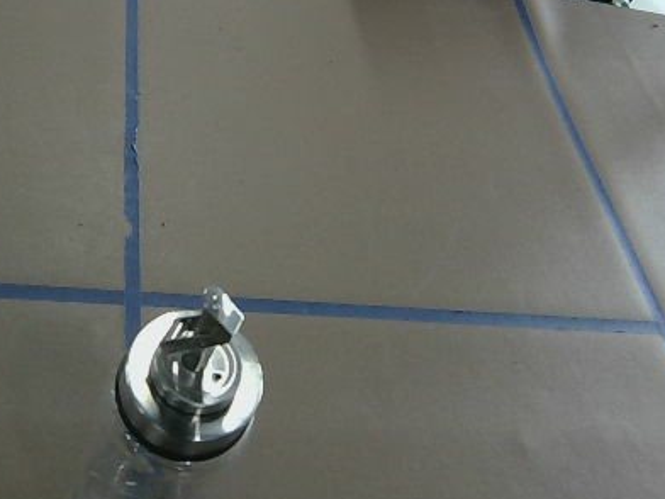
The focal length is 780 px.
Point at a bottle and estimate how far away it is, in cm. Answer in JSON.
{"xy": [190, 379], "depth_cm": 27.2}
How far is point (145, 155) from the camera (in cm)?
55.8
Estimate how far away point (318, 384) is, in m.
0.483
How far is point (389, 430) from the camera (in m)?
0.476
